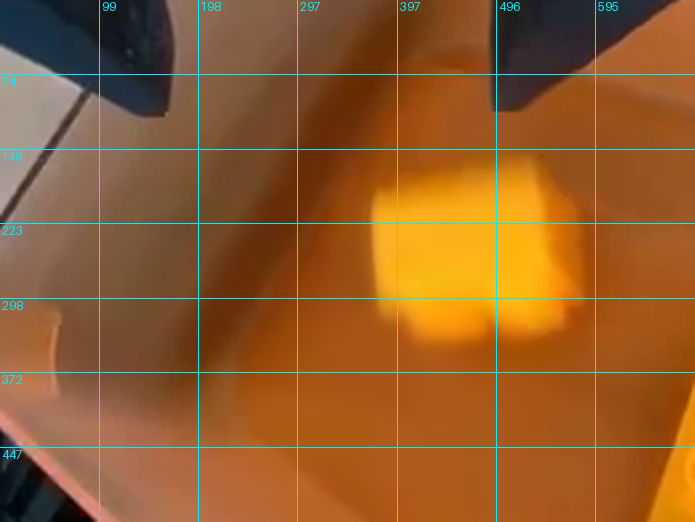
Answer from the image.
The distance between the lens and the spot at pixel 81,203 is 171 mm.
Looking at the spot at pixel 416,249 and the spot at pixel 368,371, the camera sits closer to the spot at pixel 416,249.
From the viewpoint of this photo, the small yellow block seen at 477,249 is 154 mm away.
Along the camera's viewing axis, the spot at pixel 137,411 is 180 mm out.
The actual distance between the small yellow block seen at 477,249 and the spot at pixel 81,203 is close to 77 mm.
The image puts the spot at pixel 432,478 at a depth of 175 mm.
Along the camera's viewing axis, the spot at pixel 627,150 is 180 mm out.
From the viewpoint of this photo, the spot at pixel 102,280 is 181 mm away.
